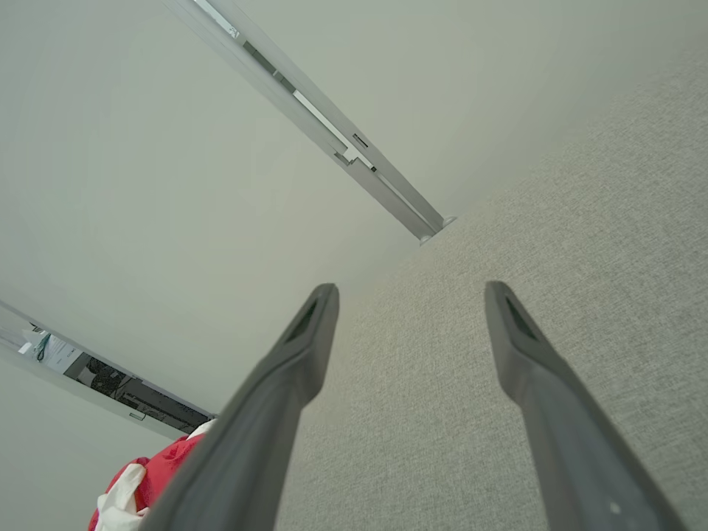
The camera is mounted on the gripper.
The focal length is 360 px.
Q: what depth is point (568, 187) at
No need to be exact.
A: 0.30 meters
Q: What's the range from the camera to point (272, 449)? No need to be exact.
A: 0.07 meters
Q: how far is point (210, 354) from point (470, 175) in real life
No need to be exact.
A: 0.89 meters
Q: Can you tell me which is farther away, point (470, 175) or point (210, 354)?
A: Point (210, 354)
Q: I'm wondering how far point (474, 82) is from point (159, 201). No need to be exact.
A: 0.71 meters
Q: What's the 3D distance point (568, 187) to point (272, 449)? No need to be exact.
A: 0.32 meters
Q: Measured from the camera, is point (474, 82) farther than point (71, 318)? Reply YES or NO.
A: NO
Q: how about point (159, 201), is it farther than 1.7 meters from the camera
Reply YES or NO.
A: NO
